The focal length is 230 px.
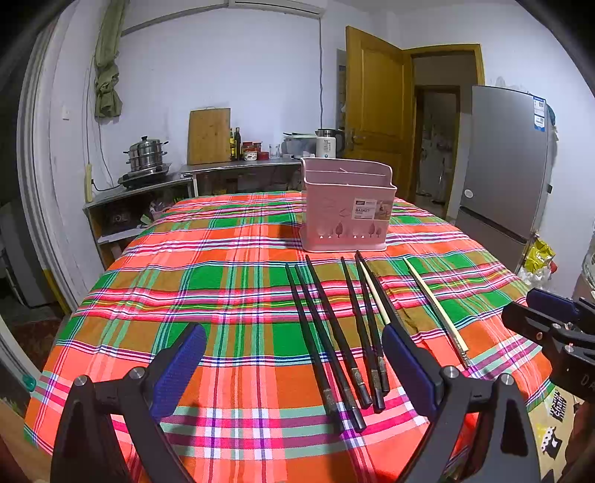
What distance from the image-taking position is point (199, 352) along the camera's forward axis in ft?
0.309

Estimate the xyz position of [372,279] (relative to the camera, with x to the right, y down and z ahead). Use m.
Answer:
(0.105, 0.027, 0.296)

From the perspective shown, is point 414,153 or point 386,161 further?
point 414,153

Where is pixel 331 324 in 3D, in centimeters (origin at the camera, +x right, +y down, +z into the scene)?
(3.8, 6.8, 22.9)

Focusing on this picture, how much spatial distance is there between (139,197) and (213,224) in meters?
1.164

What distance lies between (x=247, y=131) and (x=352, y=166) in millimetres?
1537

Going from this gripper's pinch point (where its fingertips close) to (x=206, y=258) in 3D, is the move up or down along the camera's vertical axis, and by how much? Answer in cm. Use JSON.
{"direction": "up", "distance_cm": 3.7}

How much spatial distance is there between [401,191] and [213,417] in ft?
7.865

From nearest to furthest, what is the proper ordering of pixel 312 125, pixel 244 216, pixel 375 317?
pixel 375 317, pixel 244 216, pixel 312 125

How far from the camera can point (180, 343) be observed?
8.1 centimetres

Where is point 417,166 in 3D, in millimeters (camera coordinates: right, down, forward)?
(1923, -1469, 3018)

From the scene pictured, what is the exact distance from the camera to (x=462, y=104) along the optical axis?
6.095 feet

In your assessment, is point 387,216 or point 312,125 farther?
point 312,125

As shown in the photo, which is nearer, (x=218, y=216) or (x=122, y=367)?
(x=122, y=367)

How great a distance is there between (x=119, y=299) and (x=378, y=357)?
319 mm

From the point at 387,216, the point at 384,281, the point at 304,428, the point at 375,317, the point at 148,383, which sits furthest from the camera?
the point at 387,216

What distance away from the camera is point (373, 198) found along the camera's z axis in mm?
328

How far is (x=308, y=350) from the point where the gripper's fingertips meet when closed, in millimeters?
85

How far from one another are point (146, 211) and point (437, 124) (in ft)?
13.421

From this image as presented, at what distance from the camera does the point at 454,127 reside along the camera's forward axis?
2.366 meters

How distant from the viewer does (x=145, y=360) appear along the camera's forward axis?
16.8 cm

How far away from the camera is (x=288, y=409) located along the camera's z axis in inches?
5.78

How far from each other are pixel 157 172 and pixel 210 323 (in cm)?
126.8

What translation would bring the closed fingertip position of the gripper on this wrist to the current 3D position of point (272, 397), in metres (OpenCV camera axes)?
(-0.018, 0.074, 0.026)

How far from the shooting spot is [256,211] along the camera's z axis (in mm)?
503

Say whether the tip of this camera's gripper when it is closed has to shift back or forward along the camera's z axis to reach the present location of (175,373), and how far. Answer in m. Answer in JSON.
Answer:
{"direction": "back", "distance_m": 0.060}

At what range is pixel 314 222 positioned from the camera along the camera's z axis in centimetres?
34.7
